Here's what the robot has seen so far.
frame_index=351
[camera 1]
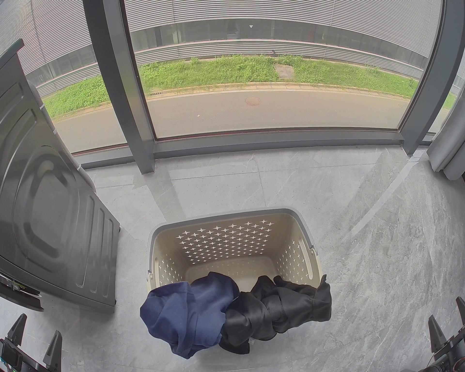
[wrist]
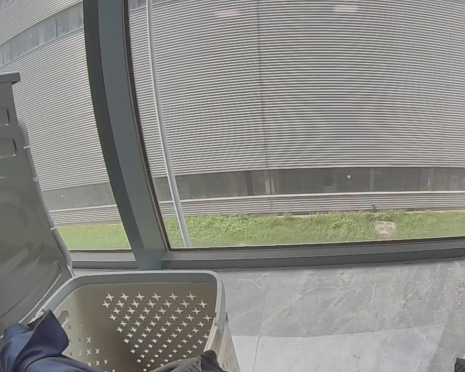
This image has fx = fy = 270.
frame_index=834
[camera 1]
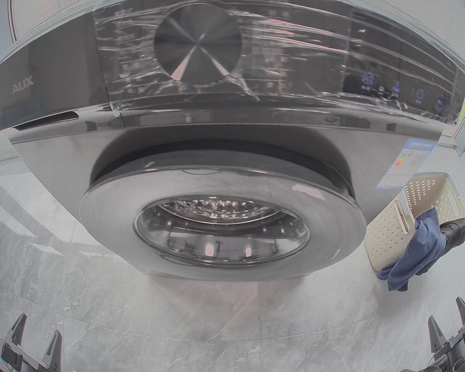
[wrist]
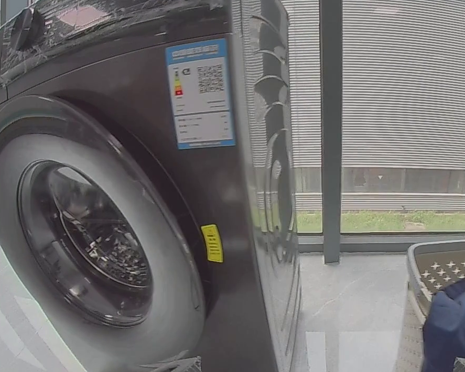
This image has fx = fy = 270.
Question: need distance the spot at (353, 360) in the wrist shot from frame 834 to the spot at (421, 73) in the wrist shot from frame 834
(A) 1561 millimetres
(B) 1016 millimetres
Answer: B

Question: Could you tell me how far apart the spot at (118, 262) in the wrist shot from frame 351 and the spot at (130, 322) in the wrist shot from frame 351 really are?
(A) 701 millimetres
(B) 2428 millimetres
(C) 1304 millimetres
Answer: A

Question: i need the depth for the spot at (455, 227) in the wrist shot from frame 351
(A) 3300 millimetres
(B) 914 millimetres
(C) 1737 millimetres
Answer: B

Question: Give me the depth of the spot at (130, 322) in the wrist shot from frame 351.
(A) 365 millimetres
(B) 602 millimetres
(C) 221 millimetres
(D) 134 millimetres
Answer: B

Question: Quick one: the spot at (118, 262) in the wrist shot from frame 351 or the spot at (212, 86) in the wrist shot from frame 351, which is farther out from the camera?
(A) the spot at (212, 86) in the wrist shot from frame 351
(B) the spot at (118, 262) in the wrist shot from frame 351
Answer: B

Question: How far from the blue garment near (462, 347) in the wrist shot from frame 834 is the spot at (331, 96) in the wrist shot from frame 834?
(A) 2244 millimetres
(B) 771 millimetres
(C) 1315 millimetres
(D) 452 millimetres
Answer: B

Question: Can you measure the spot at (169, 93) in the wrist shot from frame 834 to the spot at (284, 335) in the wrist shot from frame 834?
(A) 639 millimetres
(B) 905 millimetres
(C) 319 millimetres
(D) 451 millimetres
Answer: D

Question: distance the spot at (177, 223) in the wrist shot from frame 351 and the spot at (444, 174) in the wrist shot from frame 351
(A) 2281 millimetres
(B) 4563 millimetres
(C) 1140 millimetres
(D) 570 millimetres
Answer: C

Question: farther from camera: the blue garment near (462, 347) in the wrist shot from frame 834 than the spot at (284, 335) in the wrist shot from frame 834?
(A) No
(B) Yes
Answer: A

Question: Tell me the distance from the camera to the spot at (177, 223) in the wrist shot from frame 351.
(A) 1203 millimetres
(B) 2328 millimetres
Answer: A

